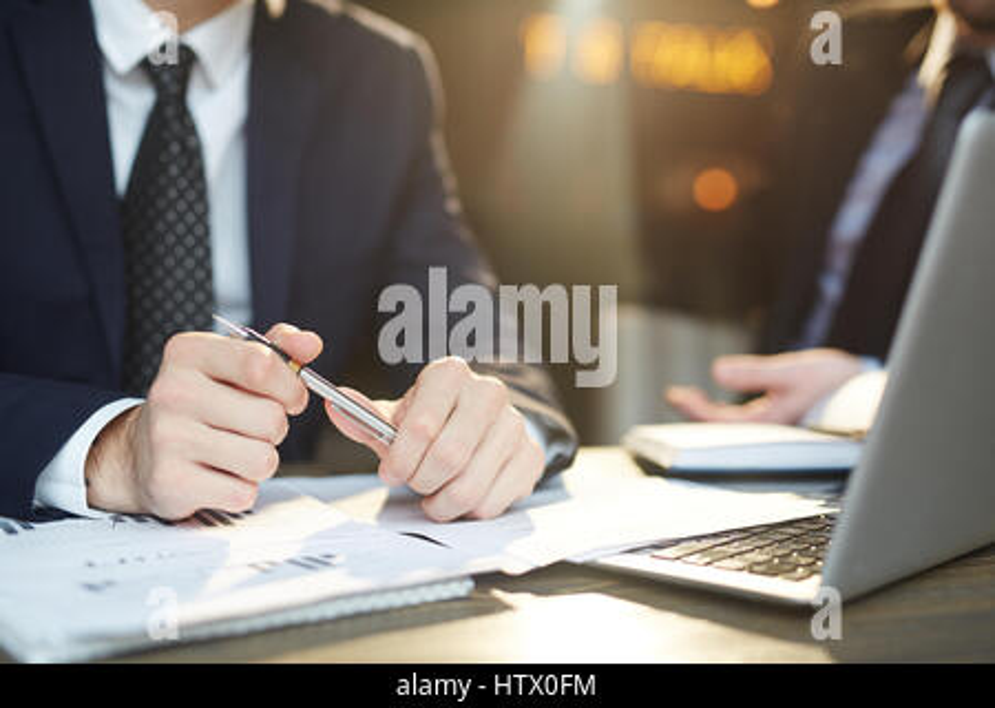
**what depth is the shirt cuff seen at (74, 463) at
(in cm)**
77 centimeters

**Of the two, the patterned necktie seen at (166, 226) and the laptop keyboard, which one is farther back?**
the patterned necktie

**Estimate how far from the lens the white paper document seen at (567, 514) is. (in cm)**
80 centimeters

